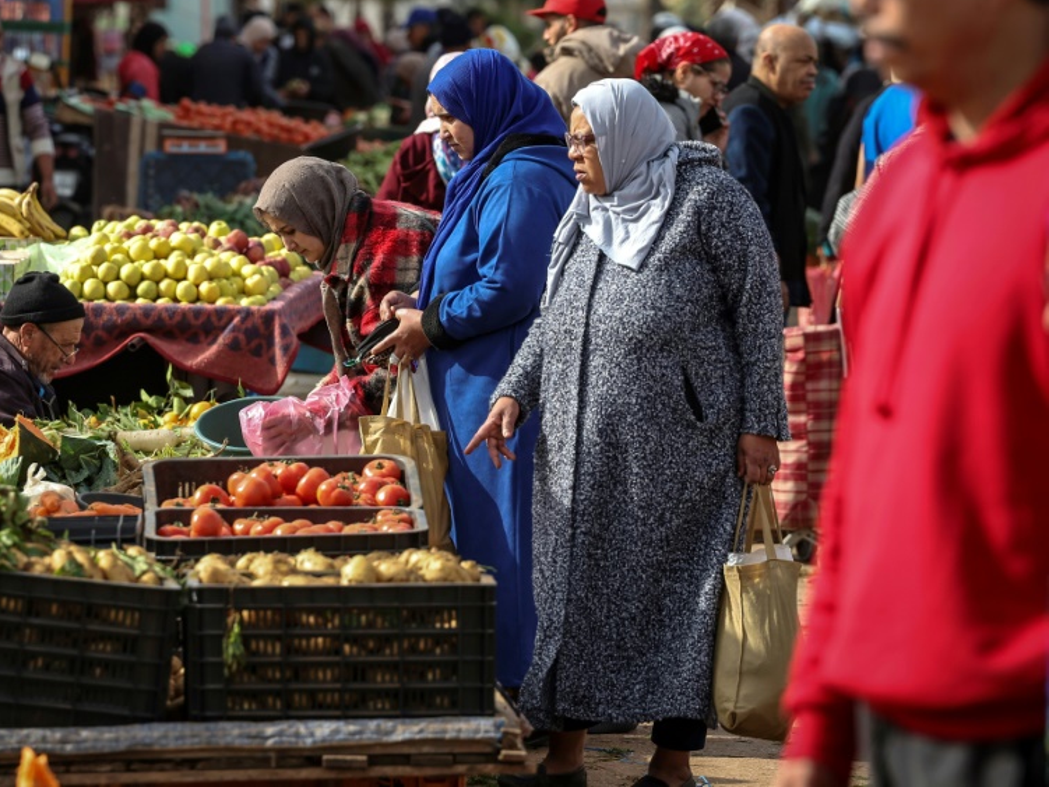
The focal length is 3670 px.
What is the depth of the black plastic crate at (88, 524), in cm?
973.1
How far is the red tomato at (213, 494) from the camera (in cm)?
965.9
